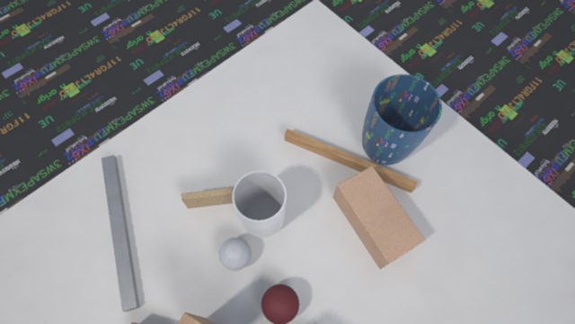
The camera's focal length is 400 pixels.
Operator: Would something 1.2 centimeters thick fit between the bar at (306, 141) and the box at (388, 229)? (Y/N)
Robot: N.
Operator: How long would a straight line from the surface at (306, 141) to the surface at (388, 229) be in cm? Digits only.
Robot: 16.2
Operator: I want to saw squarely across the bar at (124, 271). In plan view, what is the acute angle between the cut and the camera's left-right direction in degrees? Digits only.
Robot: 19
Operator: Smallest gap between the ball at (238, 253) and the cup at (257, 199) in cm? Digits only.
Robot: 1.2
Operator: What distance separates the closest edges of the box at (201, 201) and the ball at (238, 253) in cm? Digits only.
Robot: 5.2
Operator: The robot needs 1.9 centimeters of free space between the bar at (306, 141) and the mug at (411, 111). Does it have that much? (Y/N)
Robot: N.
